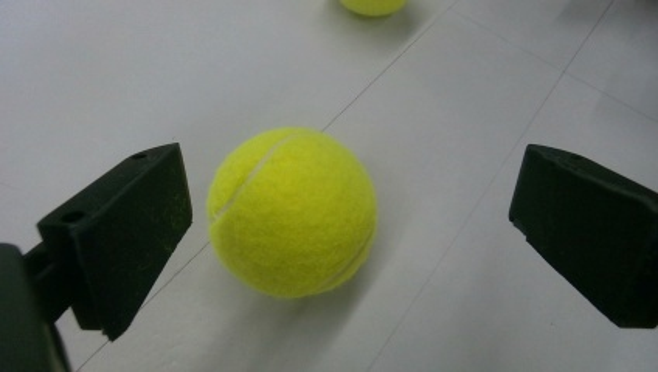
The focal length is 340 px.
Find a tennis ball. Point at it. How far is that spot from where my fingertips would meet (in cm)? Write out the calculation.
Where the fingertips would meet: pixel (343, 171), depth ≈ 10.8 cm
Tennis ball: pixel (294, 203), depth ≈ 10.5 cm
Ahead = object depth - fingertip depth = 10.5 - 10.8 = -0.3 cm
Right of the fingertips ≈ -1.6 cm
Down from the fingertips ≈ 1.0 cm
Distance = √(ahead² + right² + down²) = √((-0.3)² + (-1.6)² + 1.0²) = 1.9 cm
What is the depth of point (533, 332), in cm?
15.1
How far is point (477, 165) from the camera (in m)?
0.190
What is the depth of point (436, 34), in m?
0.237
